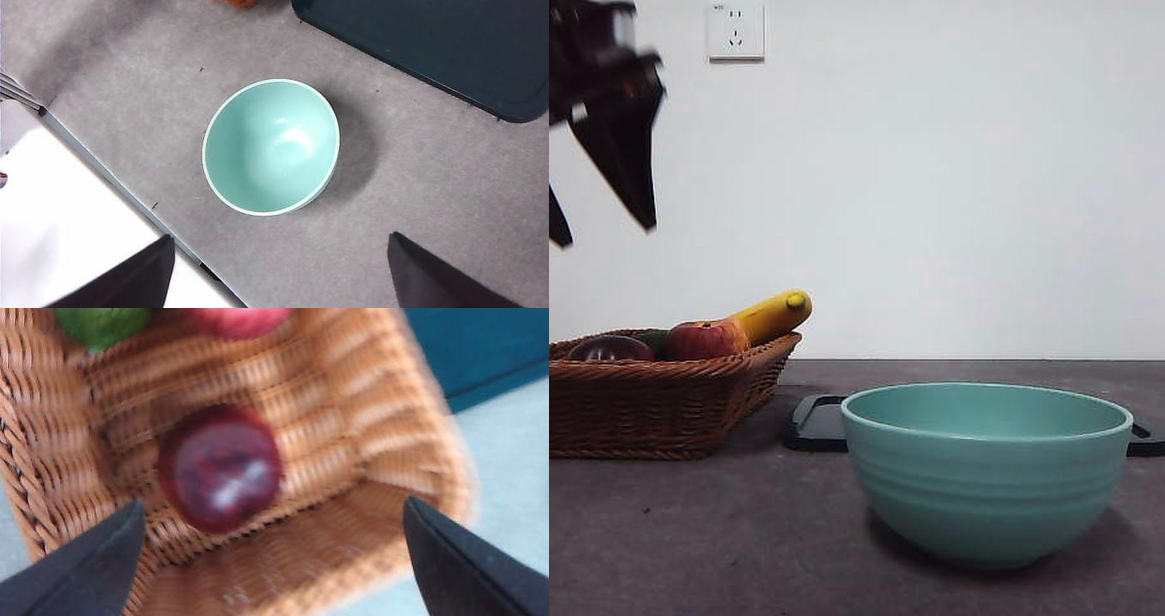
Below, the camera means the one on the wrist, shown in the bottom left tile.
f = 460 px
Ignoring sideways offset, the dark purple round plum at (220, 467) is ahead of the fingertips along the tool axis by 72 mm.
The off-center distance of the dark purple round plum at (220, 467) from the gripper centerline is 25 mm left.
